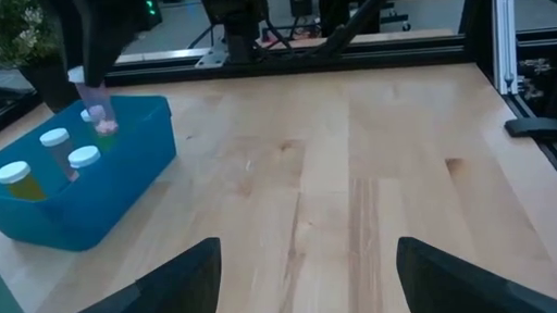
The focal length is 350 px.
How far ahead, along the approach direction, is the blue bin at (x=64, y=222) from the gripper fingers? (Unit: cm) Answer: About 16.1 cm along the axis.
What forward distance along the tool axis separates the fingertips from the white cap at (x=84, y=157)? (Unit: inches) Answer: Looks like 8.3 in.
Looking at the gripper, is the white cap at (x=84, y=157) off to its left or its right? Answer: Left!
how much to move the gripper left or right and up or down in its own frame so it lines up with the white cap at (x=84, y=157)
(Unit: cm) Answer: It's 18.7 cm to the left and 2.1 cm down in the gripper's frame.
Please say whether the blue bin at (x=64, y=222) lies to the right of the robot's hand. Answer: No.
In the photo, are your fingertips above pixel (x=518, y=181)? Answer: No.
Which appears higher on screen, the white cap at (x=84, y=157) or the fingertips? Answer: In the image, the white cap at (x=84, y=157) appears higher than the fingertips.
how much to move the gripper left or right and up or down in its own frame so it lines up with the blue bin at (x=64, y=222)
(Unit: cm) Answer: To center the blue bin at (x=64, y=222) on the tool axis, the gripper moves 18.4 cm to the left and 6.3 cm down.
